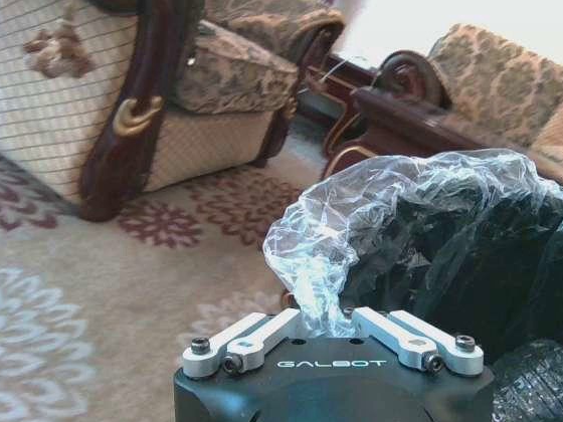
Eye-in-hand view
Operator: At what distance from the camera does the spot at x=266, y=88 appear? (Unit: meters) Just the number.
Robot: 1.17
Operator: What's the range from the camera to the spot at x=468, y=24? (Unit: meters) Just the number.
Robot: 2.21
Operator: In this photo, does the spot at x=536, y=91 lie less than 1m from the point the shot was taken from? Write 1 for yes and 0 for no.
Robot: 0
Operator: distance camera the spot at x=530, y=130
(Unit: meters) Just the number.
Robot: 2.13
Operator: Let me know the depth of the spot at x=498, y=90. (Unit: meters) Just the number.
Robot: 2.16
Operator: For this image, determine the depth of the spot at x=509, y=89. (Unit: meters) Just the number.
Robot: 2.15
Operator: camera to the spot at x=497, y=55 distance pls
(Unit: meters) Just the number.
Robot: 2.16
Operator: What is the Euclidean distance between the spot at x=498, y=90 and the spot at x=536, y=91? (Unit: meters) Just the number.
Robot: 0.19
